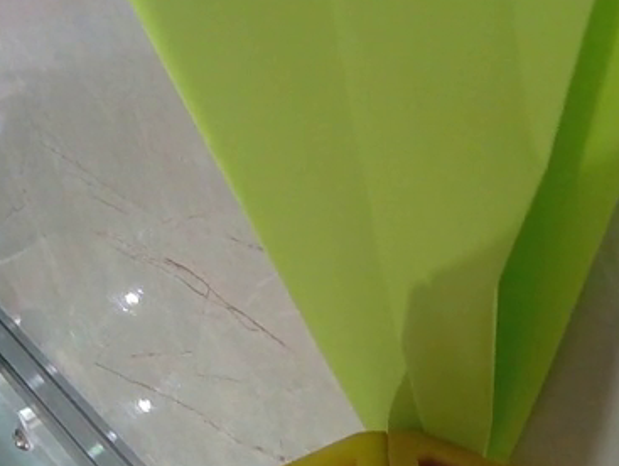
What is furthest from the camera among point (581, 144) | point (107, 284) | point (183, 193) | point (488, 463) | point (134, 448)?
point (134, 448)

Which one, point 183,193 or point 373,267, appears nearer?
point 373,267

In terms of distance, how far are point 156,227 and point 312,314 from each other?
4.3cm

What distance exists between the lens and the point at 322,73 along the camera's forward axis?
7.6 centimetres

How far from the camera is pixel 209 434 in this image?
0.149 meters

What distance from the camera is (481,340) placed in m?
0.074

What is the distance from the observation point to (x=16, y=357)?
260 mm

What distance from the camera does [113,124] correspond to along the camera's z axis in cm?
11.9

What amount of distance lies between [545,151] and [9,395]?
29.0 centimetres

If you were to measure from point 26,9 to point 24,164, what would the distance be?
0.046m

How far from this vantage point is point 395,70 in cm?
6.8

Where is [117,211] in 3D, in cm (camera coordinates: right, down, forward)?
(-3.7, -0.4, 13.4)

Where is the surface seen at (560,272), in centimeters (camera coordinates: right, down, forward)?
(2.4, 0.4, 6.2)

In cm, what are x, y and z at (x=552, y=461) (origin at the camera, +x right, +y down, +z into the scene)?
(2.8, 2.7, 7.5)

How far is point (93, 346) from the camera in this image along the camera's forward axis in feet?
0.603

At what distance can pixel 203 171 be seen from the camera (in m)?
0.104

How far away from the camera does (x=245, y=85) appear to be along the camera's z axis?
86mm

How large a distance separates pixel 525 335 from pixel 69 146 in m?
0.103

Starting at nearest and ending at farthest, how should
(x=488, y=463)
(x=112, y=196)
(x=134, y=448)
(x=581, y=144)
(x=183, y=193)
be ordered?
(x=581, y=144) < (x=488, y=463) < (x=183, y=193) < (x=112, y=196) < (x=134, y=448)

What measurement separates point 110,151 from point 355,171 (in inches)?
2.48

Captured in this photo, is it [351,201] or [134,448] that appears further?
[134,448]

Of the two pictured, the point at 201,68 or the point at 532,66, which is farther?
the point at 201,68
